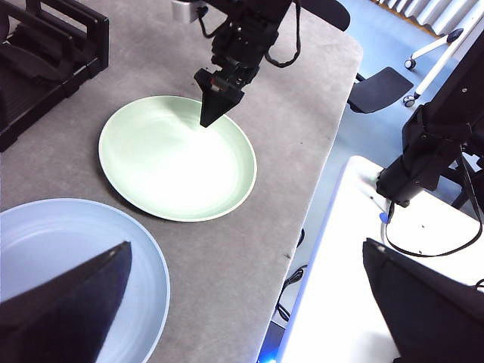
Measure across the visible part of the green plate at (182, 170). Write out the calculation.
Physical size ≈ 20.1 cm
Opposite edges: (107, 122), (247, 196)
Apparent size = √((247 - 107)² + (196 - 122)²) = 158 px
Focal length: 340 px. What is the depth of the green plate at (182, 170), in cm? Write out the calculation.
Distance = focal length × physical size / apparent size = 340 × 20.1 / 158 = 43.3 cm
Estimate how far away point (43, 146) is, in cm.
41.1
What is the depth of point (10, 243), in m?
0.33
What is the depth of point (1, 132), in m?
0.38
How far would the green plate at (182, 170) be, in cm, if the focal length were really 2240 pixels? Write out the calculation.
Distance = focal length × physical size / apparent size = 2240 × 20.1 / 158 = 285.0 cm
